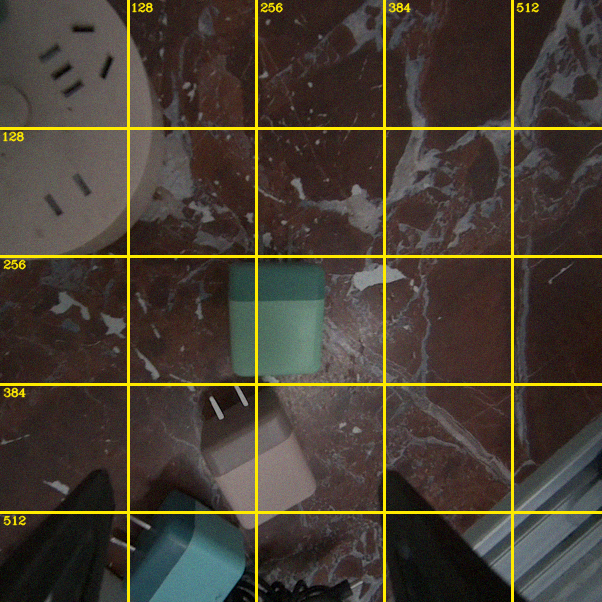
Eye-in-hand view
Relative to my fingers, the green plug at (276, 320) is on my right.
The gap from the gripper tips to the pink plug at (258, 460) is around 2.4 inches.
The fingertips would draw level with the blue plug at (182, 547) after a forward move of 1.2 inches.
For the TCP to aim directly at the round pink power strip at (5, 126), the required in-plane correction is 3.4 inches left and 3.4 inches up.
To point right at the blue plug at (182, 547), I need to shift 1.2 inches left and 3.0 inches down.
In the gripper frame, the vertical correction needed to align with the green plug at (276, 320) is 0.6 inches up.
